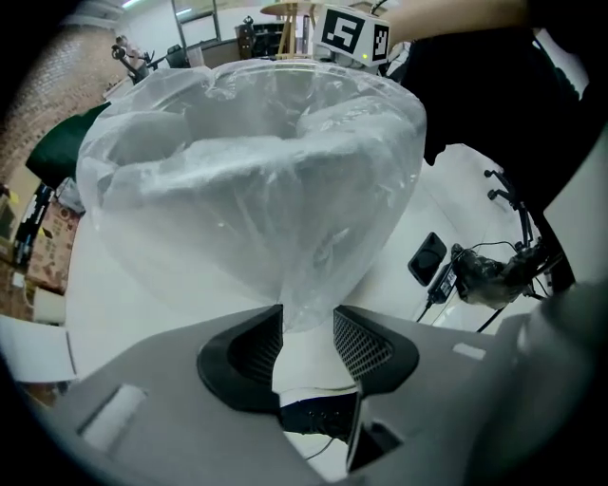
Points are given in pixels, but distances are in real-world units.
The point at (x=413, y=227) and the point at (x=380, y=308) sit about 26cm from each other.
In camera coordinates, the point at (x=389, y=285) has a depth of 31cm.
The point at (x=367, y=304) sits 30cm from the camera.
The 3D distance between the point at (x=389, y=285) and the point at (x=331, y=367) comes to 23cm.
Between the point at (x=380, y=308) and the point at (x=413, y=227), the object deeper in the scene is the point at (x=413, y=227).
